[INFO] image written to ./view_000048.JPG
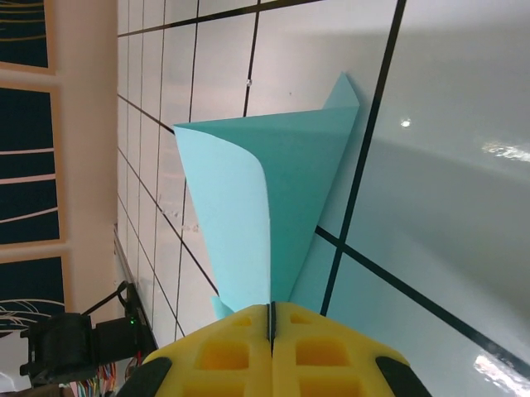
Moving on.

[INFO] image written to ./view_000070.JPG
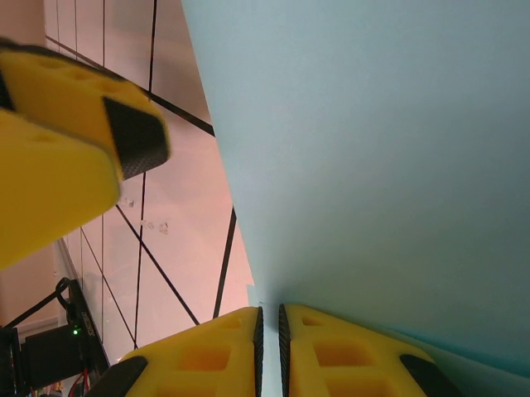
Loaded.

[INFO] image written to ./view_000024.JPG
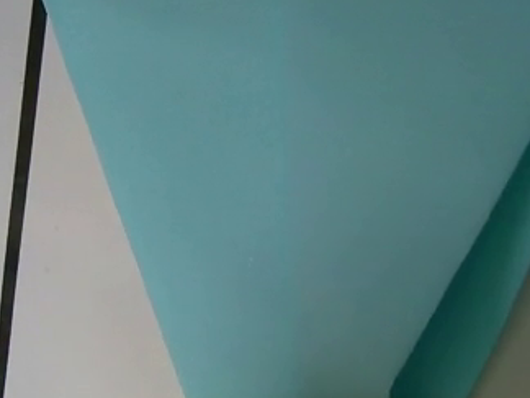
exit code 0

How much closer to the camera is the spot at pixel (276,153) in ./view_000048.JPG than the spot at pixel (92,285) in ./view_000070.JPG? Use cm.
27.6cm

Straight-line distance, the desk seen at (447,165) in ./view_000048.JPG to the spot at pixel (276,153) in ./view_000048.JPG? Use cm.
about 5.3cm

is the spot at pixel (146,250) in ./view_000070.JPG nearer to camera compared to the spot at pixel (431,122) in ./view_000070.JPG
no

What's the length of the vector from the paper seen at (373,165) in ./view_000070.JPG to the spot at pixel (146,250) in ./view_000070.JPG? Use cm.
about 18.5cm

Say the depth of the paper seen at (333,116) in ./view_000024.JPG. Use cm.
about 7.7cm

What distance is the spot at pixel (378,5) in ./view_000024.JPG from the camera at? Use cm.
about 7.2cm

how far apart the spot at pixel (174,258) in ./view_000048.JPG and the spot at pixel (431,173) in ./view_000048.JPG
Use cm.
about 30.3cm

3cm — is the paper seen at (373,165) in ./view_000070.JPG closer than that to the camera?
no

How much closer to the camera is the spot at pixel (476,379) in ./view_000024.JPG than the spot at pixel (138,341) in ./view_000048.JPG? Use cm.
41.8cm

